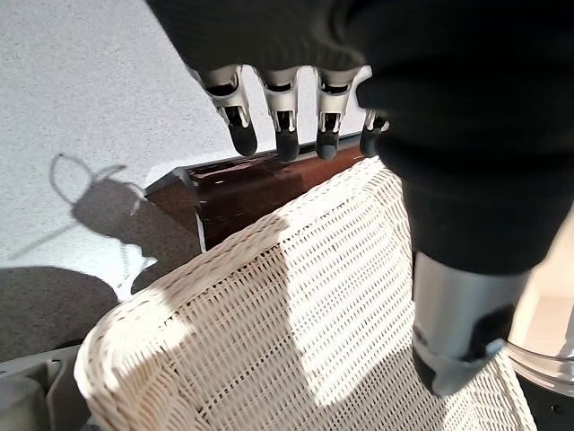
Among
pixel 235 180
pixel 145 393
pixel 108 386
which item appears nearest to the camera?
pixel 108 386

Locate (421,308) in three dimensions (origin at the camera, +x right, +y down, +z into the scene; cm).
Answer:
(3.4, 2.0, 7.4)

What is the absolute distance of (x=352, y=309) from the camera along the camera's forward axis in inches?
12.59

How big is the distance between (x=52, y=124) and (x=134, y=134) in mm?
126

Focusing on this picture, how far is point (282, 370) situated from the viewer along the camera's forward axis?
0.270 meters

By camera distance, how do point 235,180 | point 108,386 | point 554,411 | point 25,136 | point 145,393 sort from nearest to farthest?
1. point 108,386
2. point 145,393
3. point 235,180
4. point 554,411
5. point 25,136

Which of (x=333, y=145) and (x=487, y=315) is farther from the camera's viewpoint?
(x=333, y=145)

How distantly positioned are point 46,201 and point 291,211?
47.5 cm

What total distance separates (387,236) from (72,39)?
0.653 m

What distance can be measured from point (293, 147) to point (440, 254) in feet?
0.452

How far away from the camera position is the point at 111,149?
528mm

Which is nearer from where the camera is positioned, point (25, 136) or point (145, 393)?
point (145, 393)

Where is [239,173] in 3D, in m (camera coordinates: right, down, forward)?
(-0.049, -0.053, 0.258)

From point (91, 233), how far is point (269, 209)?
412 mm

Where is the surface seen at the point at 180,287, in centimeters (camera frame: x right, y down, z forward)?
(-8.4, 4.2, 21.0)

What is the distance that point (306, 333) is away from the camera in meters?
0.288

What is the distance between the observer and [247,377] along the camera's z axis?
25.3 cm

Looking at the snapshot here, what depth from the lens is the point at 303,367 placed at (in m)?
0.281

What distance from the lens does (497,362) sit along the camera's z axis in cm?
32.6

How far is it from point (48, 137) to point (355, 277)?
0.565m

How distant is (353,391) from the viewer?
0.304 metres

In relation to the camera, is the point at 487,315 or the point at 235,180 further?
the point at 235,180

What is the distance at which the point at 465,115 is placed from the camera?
0.152 feet
